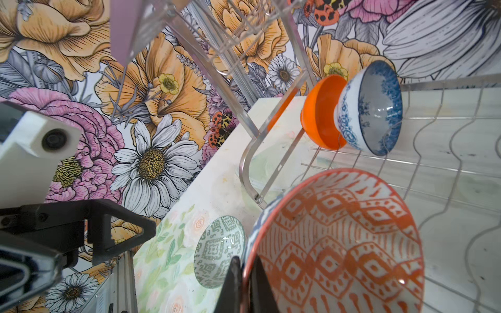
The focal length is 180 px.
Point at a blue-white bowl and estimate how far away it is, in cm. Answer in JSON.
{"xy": [368, 112], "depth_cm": 28.9}
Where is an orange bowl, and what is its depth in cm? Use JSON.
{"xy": [317, 113], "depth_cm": 27.5}
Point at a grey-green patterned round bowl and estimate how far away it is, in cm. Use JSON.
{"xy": [221, 242], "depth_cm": 37.4}
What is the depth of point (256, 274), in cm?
7.4
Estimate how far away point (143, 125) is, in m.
0.56
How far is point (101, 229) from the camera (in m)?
0.19
